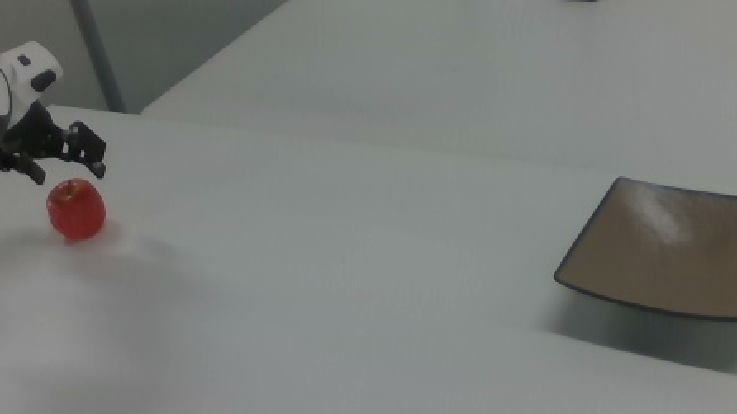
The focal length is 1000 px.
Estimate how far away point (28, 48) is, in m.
1.253
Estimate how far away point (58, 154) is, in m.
1.316
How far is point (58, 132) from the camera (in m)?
1.305
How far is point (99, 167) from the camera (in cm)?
136.3
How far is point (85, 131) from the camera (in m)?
1.309
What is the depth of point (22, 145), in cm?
126.8
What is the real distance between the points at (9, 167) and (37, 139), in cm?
11.6
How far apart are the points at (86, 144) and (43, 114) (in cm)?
6.6
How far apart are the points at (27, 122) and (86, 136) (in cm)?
8.6
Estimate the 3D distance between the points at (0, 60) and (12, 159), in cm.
20.6
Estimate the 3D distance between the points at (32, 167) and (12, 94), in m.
0.195
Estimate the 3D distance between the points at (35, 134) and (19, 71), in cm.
8.6
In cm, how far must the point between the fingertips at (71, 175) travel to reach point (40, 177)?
4.5
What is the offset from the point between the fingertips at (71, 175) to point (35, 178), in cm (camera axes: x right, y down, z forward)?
-4.8, 0.5, -0.8
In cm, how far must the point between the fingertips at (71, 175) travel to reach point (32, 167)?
5.4
